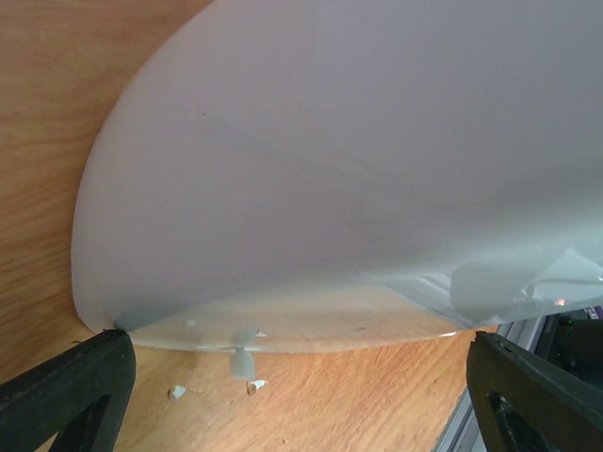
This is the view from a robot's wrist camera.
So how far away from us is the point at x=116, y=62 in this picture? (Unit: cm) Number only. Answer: 13.2
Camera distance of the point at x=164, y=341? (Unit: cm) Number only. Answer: 11.2
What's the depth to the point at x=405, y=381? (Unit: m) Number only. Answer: 0.195
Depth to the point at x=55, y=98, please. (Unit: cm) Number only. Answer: 11.6
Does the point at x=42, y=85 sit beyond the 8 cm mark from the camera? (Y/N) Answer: Y.
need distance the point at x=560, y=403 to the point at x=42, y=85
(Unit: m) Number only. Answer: 0.154
